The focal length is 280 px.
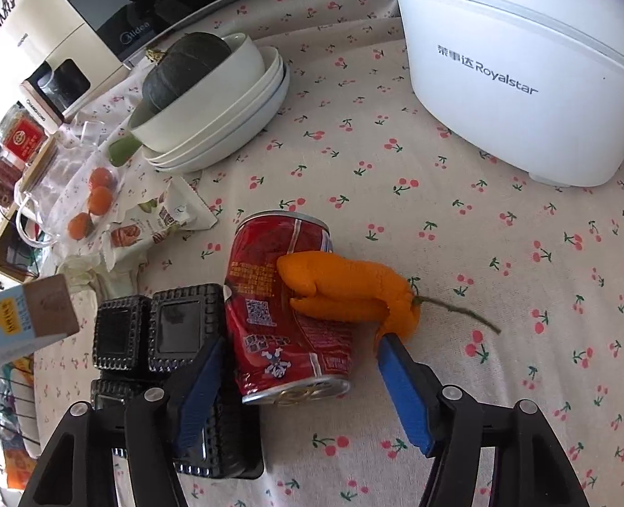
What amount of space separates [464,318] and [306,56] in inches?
12.98

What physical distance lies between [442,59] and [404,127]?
0.240 ft

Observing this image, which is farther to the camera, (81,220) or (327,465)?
(81,220)

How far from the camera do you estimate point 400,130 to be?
7.81 inches

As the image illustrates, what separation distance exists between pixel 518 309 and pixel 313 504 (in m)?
0.150

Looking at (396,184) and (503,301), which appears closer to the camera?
(503,301)

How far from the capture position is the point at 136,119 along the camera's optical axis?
0.756ft

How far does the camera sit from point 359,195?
18.1 cm

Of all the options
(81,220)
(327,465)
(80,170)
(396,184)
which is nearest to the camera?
(327,465)

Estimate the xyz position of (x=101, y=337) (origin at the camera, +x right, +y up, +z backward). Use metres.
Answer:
(-0.133, -0.051, -0.135)

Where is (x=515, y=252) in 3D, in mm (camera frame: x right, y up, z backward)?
(121, 2, -134)

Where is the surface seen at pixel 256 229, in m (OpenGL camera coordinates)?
(-0.025, 0.011, -0.126)

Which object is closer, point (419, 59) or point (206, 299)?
point (206, 299)

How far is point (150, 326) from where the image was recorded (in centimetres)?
13.2

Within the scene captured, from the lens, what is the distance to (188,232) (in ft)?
0.727

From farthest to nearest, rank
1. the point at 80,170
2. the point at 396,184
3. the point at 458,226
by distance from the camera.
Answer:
the point at 80,170
the point at 396,184
the point at 458,226

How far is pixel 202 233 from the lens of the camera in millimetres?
216

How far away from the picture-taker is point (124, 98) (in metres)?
0.288

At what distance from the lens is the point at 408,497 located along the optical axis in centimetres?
9.2

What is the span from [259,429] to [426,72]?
0.820 feet

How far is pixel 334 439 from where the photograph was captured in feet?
0.384

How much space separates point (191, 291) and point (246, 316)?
0.162ft

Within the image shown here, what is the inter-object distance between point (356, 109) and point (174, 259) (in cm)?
20.3
